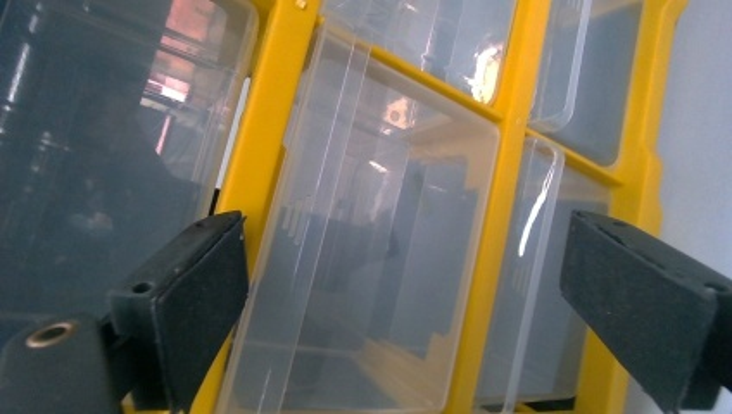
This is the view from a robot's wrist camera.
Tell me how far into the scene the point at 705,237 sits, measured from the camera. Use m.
Approx. 0.182 metres
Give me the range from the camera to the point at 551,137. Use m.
Approx. 0.170 metres
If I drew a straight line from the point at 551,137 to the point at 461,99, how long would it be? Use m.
Approx. 0.055 metres
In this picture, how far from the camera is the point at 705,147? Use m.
Approx. 0.191 metres
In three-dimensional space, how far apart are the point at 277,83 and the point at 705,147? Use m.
Approx. 0.216 metres
